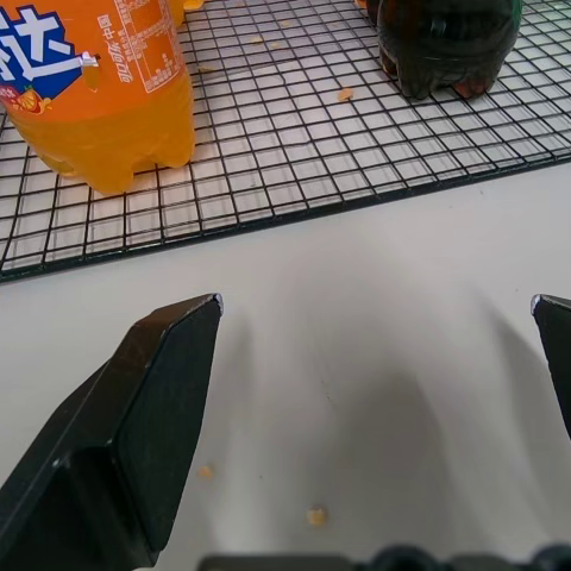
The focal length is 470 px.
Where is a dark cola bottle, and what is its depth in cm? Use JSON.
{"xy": [441, 49], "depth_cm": 19.4}
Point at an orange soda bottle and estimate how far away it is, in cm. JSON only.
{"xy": [89, 85], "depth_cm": 14.6}
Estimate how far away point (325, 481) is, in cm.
11.4
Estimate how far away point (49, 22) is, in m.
0.132
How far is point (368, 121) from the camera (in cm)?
21.6
